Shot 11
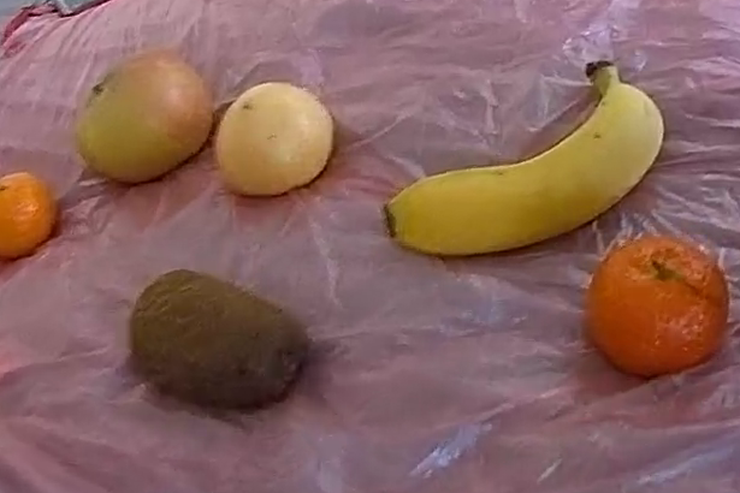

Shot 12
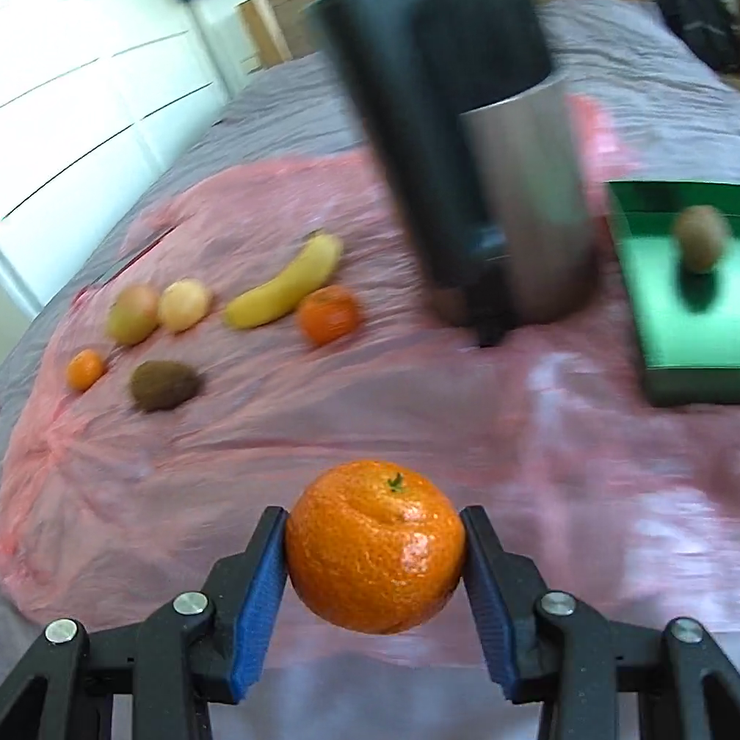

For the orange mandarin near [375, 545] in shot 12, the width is 1.7 inches.
